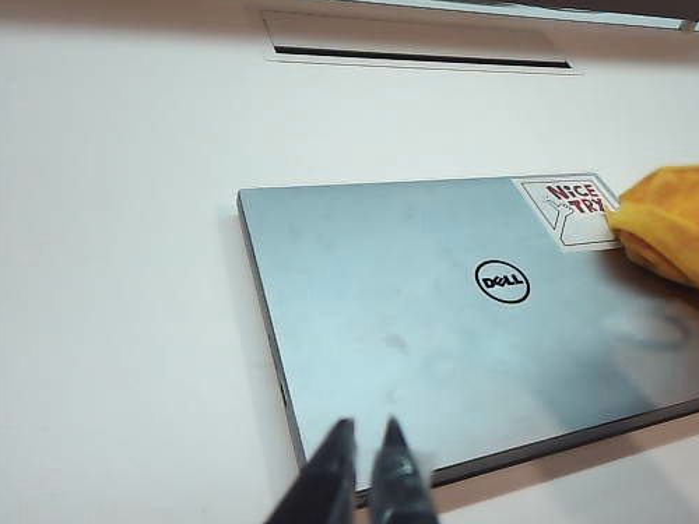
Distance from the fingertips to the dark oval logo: 355mm.
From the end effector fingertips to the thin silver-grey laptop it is 325mm.
